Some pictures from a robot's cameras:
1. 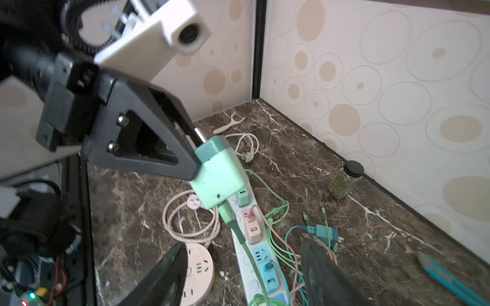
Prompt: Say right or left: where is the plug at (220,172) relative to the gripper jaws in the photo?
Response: Left

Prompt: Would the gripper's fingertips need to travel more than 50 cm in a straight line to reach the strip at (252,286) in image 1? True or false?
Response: False

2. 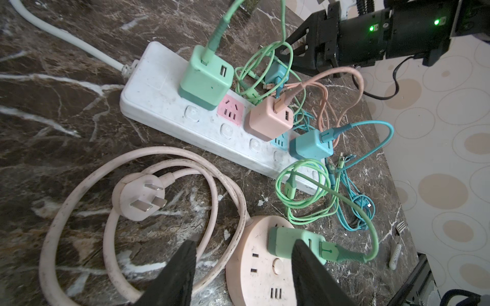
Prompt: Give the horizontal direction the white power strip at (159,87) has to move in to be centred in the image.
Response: Right

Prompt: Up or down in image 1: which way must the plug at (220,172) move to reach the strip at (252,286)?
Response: Down

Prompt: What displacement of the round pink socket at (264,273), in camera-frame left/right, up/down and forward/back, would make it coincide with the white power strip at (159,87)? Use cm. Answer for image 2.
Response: Left 10.4 cm, up 17.6 cm, back 1.1 cm

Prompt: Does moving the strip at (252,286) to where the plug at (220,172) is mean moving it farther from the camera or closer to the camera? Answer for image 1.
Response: Closer

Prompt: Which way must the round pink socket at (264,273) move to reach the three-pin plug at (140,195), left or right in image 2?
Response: Left

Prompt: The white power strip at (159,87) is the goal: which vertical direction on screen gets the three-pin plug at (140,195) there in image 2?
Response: Up

